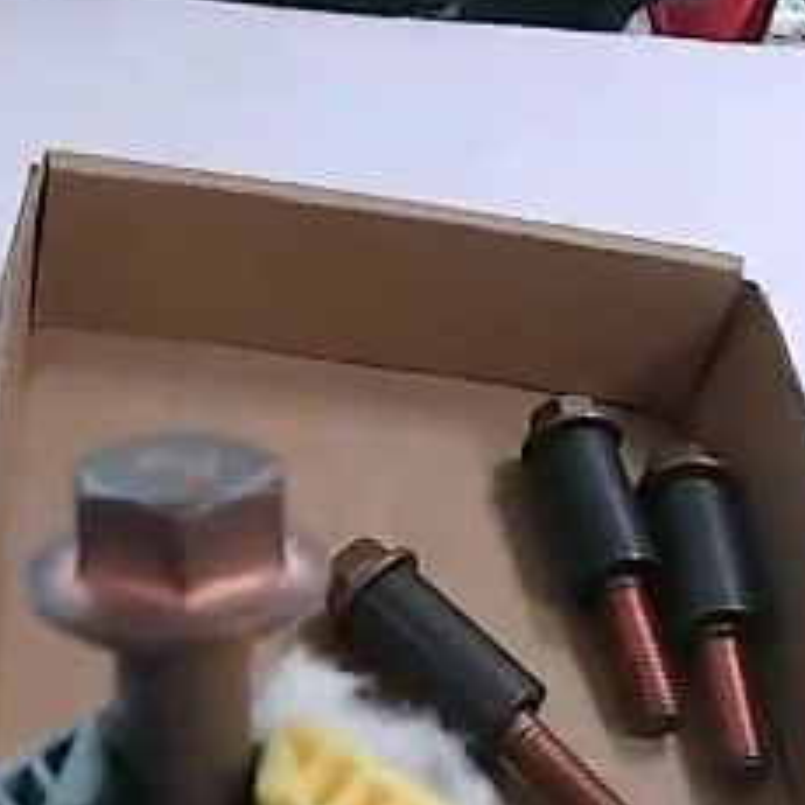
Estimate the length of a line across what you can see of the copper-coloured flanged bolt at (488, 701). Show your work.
Physical span ≈ 1.7 cm
Edges: (458, 733), (522, 668)
Span in the image = √((522 - 458)² + (733 - 668)²) = 91 px
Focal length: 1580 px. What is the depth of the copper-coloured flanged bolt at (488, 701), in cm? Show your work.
Depth = focal length × physical span / span in the image = 1580 × 1.7 / 91 = 29.5 cm
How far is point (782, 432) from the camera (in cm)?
31.8
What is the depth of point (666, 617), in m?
0.32
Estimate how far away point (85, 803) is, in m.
0.12
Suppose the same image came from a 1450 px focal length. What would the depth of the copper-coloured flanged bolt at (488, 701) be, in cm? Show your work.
Depth = focal length × physical span / span in the image = 1450 × 1.7 / 91 = 27.1 cm
